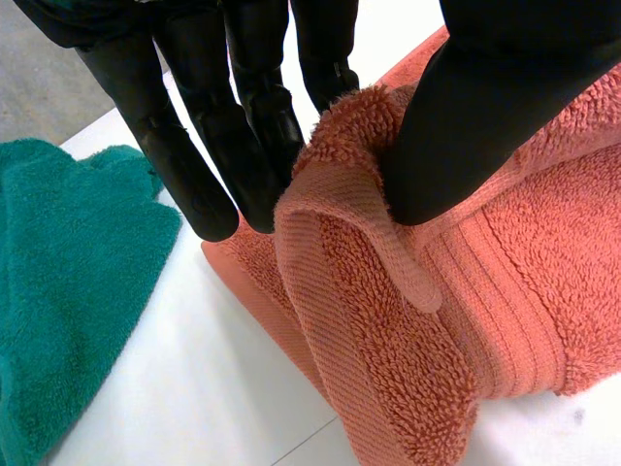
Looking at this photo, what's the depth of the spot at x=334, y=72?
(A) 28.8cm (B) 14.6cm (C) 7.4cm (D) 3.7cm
B

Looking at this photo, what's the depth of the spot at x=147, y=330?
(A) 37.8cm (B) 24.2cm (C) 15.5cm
B

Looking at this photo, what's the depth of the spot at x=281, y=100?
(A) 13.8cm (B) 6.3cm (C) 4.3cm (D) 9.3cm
A

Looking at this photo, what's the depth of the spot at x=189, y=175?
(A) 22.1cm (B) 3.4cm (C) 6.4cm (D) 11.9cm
D

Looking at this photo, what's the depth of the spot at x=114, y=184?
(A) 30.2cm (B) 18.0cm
A

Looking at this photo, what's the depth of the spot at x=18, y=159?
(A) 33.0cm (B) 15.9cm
A

